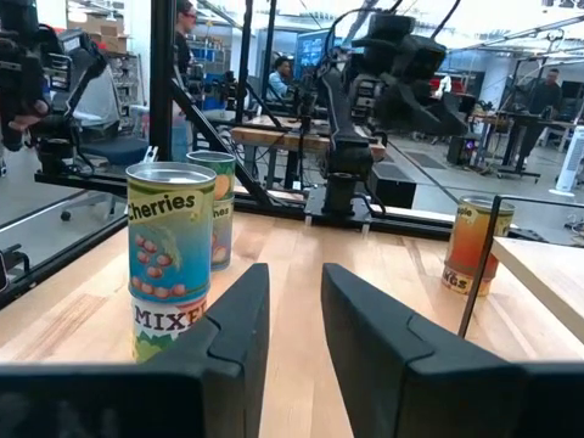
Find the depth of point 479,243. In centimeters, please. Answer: 53.1 centimeters
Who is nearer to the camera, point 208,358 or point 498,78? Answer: Point 208,358
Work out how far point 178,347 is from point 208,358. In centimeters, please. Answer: 0.6 centimeters
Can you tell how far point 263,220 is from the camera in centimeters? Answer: 74.1 centimeters
